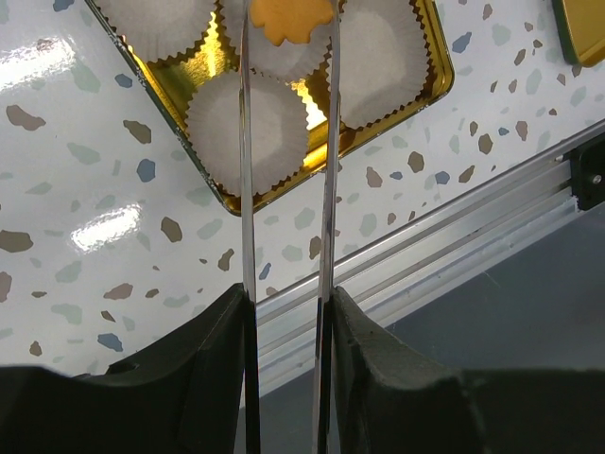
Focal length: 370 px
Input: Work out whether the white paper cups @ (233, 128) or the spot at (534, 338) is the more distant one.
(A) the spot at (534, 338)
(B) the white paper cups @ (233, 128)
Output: A
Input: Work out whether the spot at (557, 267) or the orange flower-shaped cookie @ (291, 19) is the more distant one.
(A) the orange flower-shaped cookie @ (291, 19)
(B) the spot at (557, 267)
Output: B
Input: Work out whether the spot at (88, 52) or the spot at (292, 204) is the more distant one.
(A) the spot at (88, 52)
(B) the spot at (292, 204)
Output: B
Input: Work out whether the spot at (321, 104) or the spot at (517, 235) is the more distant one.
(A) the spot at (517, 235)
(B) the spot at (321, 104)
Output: A
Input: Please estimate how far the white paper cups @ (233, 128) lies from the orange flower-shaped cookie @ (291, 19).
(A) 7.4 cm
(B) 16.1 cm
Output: A
